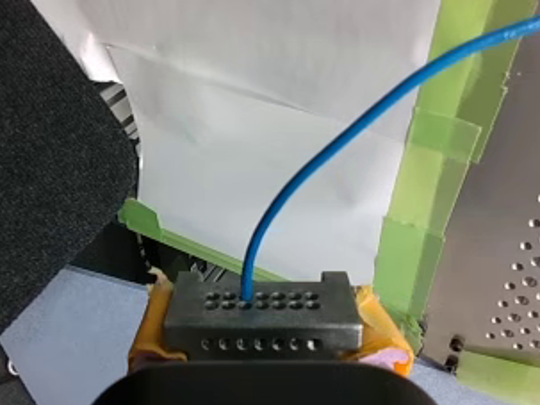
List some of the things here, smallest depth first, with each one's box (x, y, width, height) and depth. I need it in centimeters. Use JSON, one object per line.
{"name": "white paper sheet", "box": [34, 0, 406, 282], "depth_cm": 40.5}
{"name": "white paper sheet", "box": [32, 0, 87, 82], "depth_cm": 45.9}

